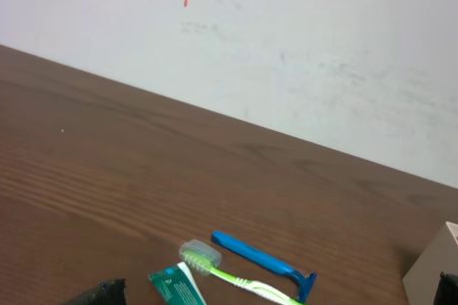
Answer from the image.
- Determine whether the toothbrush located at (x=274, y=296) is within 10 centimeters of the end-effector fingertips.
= nope
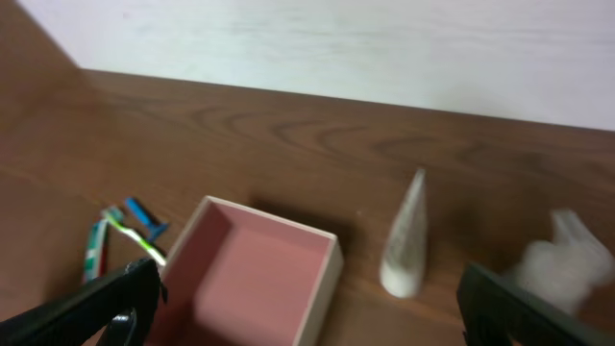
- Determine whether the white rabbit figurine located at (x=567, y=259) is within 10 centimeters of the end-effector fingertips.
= nope
